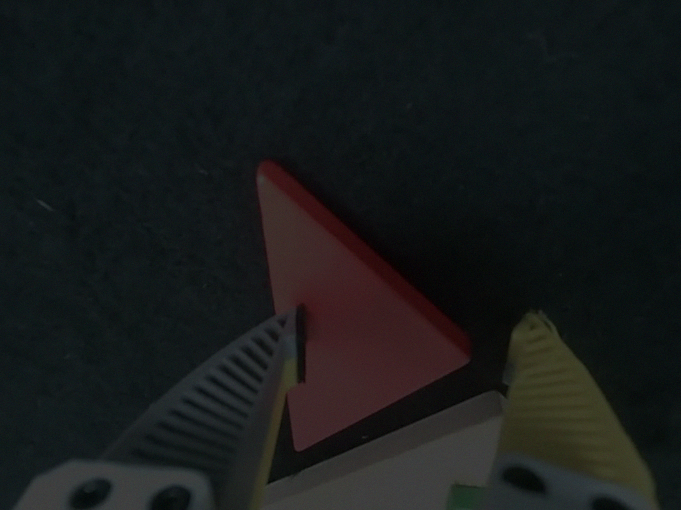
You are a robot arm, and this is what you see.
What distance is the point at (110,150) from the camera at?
10.7 cm
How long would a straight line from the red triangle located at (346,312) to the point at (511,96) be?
5.9 cm
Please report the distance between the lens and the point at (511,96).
9.0 cm
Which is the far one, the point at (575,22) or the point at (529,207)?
the point at (529,207)
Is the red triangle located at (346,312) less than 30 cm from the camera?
yep
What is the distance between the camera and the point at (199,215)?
11.4 cm
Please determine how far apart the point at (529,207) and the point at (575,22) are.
3.6 cm
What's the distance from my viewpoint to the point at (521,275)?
11.2 cm
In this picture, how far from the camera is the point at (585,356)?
12.1 cm
